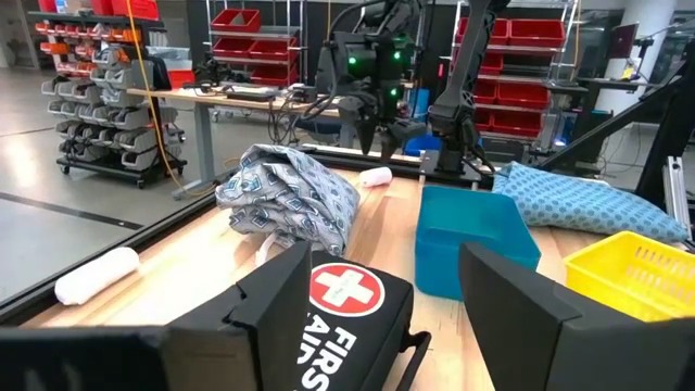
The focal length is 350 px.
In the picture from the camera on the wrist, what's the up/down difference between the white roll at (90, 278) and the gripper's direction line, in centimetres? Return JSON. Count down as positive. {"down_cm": 13.9}
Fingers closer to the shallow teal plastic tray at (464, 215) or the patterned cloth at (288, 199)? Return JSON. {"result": "patterned cloth"}
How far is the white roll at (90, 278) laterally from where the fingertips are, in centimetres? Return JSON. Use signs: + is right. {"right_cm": -27.1}
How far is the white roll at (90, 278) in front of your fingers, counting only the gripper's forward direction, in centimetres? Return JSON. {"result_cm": 20.3}
